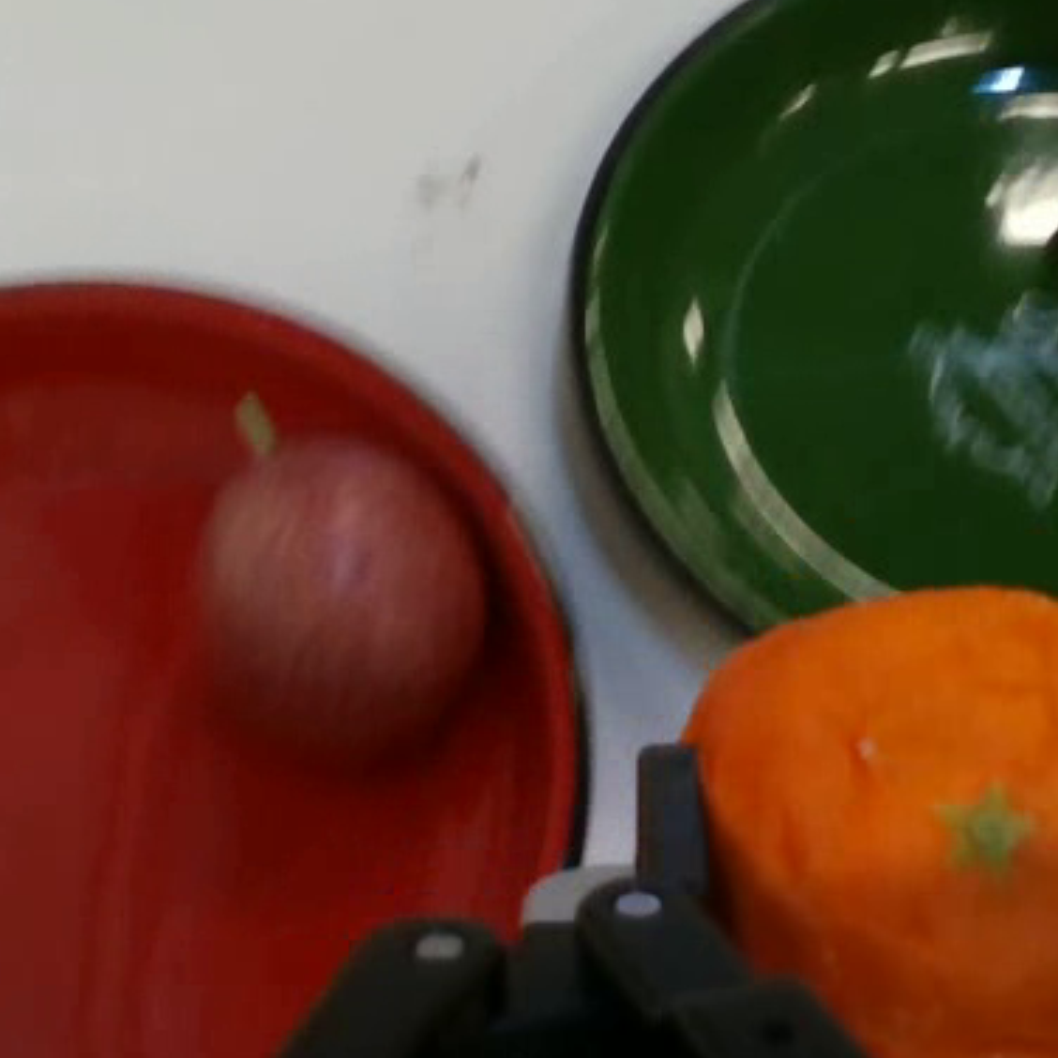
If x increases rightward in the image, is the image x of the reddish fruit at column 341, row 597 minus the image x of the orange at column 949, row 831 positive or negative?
Negative.
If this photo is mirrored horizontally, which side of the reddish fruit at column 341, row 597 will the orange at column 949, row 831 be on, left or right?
Left.
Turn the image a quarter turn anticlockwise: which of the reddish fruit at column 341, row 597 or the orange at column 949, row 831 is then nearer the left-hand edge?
The reddish fruit.
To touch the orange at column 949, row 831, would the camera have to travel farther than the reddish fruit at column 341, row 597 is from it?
No.
